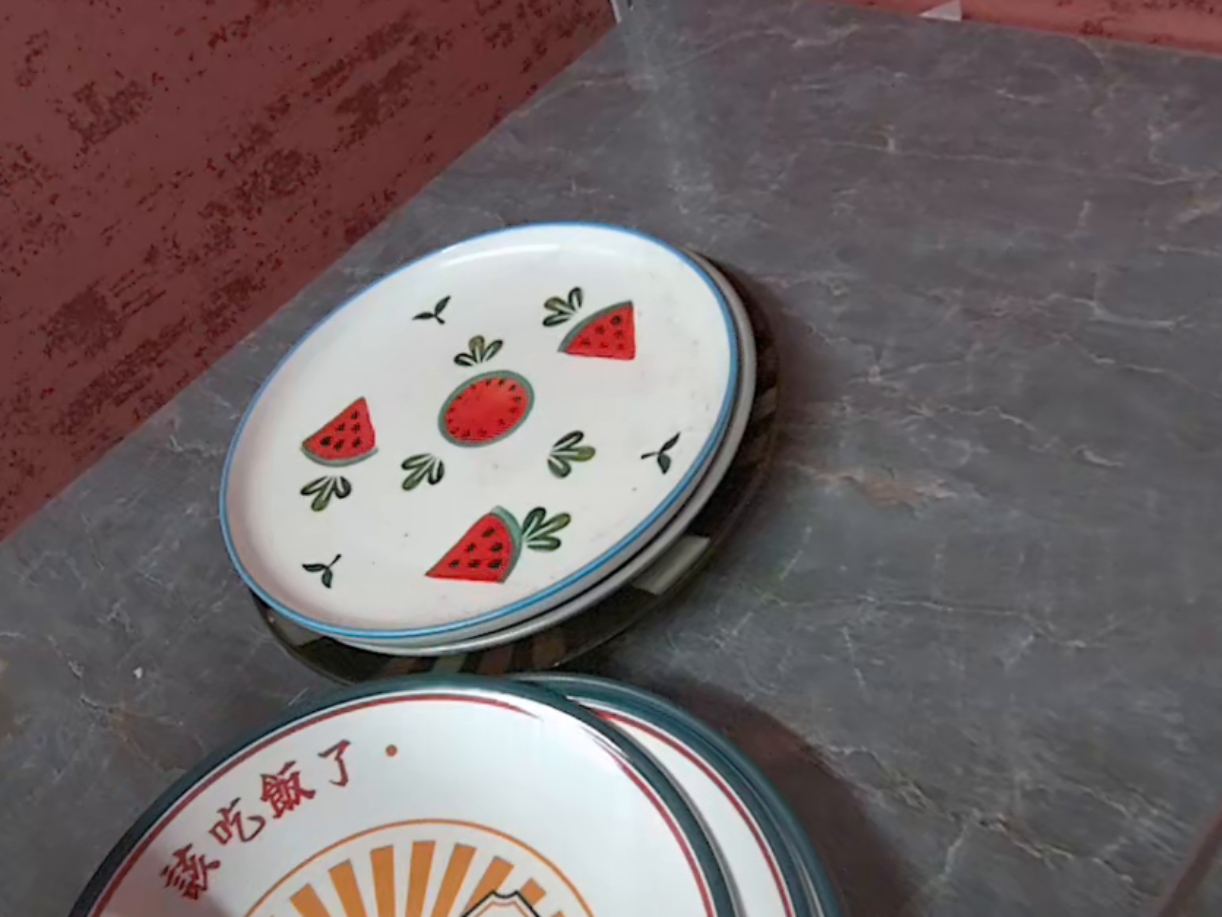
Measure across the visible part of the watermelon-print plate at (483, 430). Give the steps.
Actual span: about 20.8 cm
Edges: (228, 548), (737, 322)
Apparent span = sqrt((737 - 228)^2 + (548 - 322)^2) = 557 px
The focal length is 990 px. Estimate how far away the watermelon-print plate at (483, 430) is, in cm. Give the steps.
Depth = focal length * actual span / apparent span = 990 * 20.8 / 557 = 37.0 cm
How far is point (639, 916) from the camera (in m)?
0.264
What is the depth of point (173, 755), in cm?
38.5
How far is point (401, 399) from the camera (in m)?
0.413
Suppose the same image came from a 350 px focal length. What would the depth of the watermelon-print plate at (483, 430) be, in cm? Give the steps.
Depth = focal length * actual span / apparent span = 350 * 20.8 / 557 = 13.1 cm
